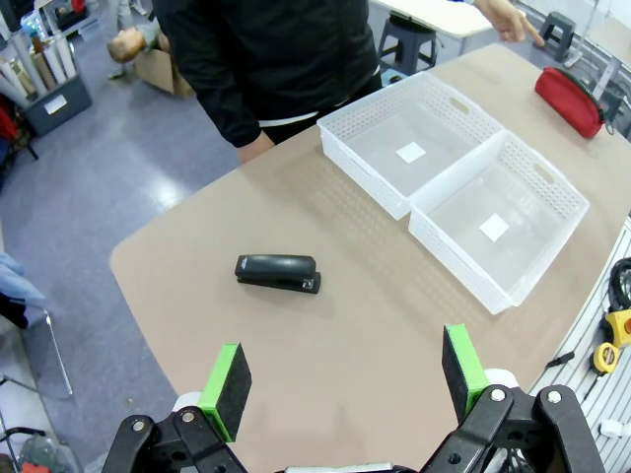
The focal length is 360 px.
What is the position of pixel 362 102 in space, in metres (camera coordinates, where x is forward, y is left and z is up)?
(0.612, -0.083, 0.253)

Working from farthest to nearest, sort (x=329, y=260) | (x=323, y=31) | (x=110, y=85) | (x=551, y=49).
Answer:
(x=551, y=49), (x=110, y=85), (x=323, y=31), (x=329, y=260)

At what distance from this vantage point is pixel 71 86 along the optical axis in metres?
2.013

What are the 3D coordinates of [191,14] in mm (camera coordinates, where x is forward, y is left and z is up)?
(470, 201, 368)

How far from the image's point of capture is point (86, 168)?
1.907m

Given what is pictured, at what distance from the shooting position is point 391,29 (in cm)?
176.4

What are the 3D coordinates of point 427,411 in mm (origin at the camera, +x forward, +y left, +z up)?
(426, -148, -225)

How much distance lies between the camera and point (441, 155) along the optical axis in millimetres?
645

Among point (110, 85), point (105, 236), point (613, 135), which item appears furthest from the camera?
point (110, 85)

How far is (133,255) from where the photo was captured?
0.541 m

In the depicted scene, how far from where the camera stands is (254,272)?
1.585ft

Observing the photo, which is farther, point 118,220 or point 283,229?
point 118,220

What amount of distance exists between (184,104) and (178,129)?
241mm

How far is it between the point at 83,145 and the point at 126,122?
0.348m

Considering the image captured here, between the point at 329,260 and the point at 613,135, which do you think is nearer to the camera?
the point at 329,260

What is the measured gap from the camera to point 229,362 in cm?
11.9

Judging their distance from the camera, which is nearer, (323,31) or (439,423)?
(439,423)

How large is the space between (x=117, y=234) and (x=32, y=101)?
4.865 ft

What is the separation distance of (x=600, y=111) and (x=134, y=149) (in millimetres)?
2257

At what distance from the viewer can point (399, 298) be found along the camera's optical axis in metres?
0.506

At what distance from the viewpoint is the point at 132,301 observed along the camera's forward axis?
1.647ft

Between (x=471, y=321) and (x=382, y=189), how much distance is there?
24.2 centimetres

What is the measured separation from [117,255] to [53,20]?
138.34 inches
